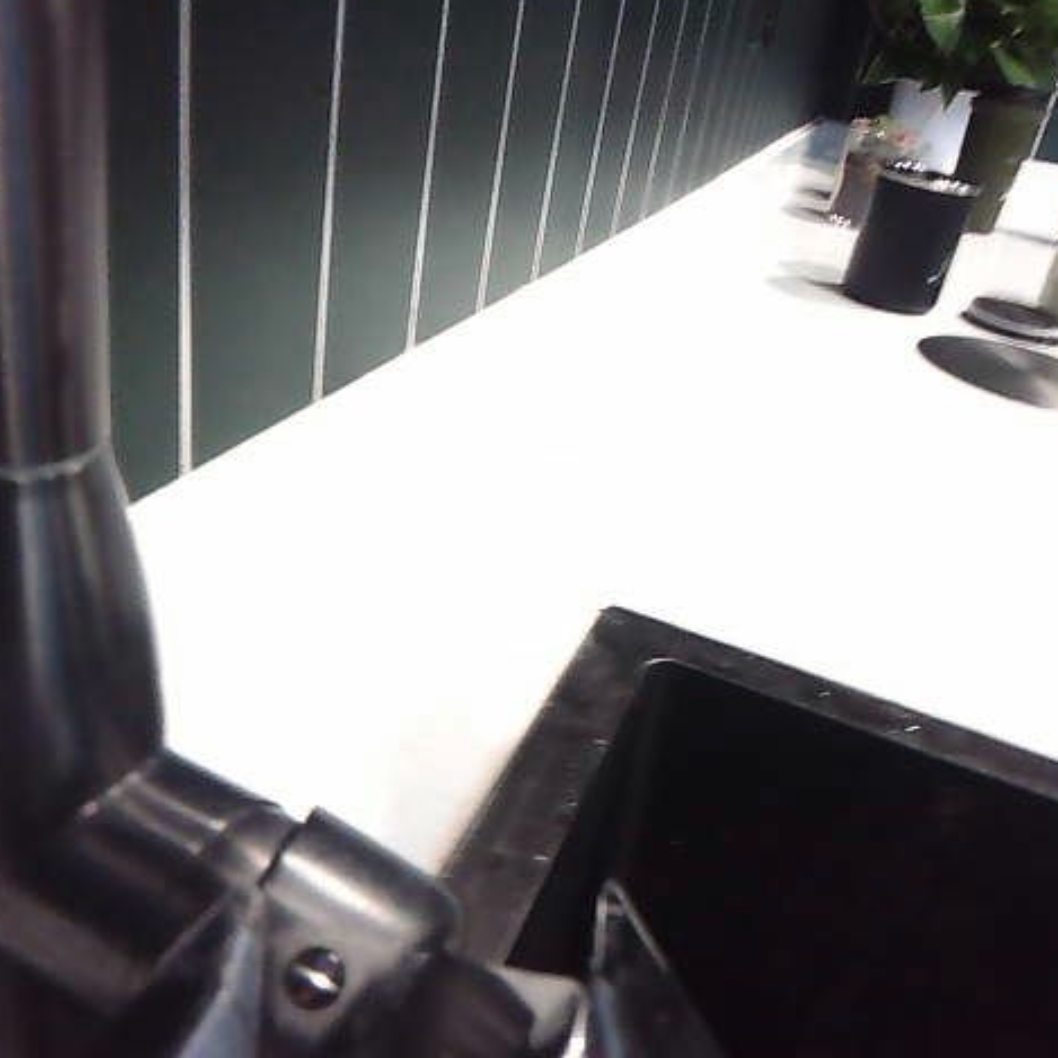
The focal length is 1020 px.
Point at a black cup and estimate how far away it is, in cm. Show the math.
Location: (907, 240)
Edges: (862, 225), (954, 256)
Apparent span = sqrt((954 - 862)**2 + (256 - 225)**2) = 97 px
Physical span ~ 7.6 cm
Depth = focal length * physical span / apparent span = 1020 * 7.6 / 97 = 79.9 cm
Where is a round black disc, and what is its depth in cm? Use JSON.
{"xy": [1032, 375], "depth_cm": 77.1}
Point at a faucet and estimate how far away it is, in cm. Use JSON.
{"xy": [14, 542], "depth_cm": 13.9}
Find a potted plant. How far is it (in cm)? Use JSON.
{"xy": [982, 43], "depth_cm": 142.4}
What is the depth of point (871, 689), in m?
0.380
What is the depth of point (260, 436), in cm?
36.2
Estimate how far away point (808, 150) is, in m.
1.397
